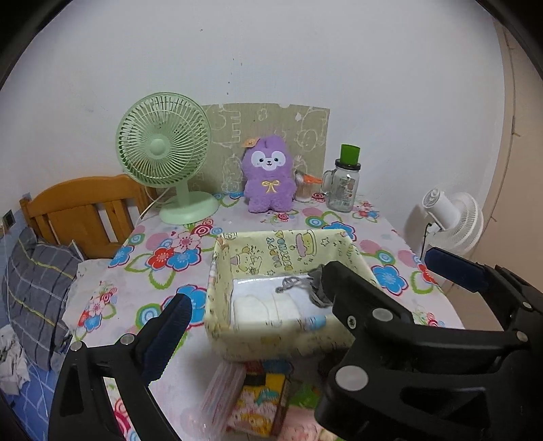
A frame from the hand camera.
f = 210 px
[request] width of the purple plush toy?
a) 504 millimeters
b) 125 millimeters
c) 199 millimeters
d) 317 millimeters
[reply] b
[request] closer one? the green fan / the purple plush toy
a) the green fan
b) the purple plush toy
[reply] a
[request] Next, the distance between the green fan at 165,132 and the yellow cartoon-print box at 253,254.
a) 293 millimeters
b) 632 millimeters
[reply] a
